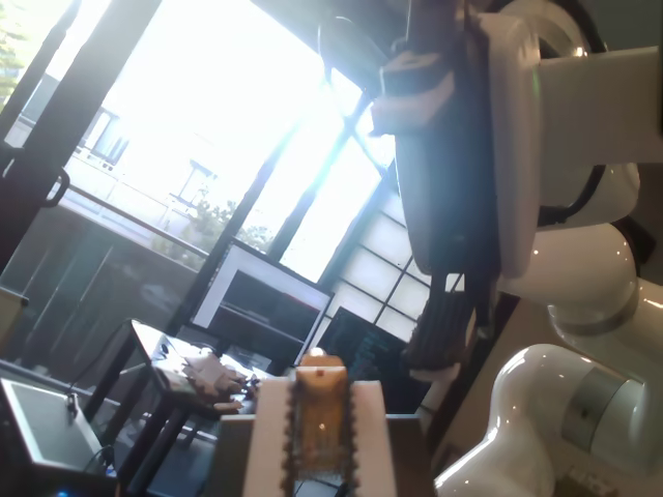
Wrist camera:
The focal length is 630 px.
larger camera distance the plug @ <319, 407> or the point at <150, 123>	The point at <150, 123>.
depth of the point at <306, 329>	222 centimetres.
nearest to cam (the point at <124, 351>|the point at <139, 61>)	The point at <124, 351>.
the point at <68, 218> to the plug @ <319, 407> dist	269 centimetres.
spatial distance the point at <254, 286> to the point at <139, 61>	119 centimetres.
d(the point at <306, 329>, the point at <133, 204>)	105 centimetres.
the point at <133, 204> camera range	274 centimetres.
